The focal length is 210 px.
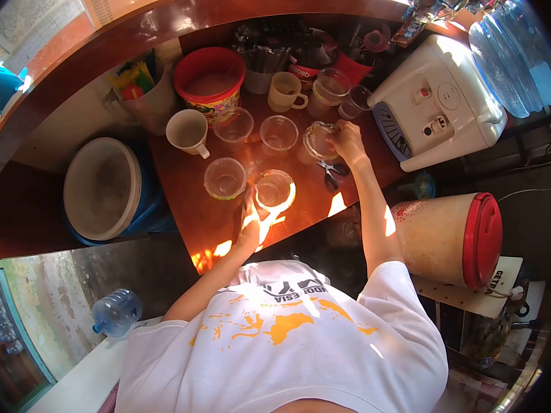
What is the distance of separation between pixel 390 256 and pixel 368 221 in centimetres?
8.2

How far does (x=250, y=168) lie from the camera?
21.79 inches

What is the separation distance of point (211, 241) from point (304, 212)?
0.856ft

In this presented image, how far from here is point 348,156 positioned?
39.6 cm

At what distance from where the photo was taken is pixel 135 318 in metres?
1.026

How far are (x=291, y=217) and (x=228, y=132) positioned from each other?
0.286m

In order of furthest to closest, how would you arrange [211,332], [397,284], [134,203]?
[134,203] → [397,284] → [211,332]

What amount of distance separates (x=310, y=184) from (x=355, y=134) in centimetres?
21.9

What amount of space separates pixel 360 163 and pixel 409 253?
0.321m

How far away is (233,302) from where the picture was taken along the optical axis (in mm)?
268

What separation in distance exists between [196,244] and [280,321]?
35.1cm

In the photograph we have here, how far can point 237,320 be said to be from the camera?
0.240 m

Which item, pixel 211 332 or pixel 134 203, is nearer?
pixel 211 332

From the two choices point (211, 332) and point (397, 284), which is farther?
point (397, 284)

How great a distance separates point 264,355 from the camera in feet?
0.600

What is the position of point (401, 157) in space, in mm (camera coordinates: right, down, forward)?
(428, -160, 613)

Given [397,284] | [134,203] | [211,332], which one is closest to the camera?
[211,332]

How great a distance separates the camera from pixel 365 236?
39.4 cm

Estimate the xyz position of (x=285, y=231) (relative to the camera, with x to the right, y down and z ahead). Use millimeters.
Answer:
(28, 66, 570)

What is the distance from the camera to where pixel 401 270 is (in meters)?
0.296

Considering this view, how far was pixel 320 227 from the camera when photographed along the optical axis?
114.3 centimetres

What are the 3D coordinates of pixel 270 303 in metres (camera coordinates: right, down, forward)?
(-0.005, 0.145, 0.294)
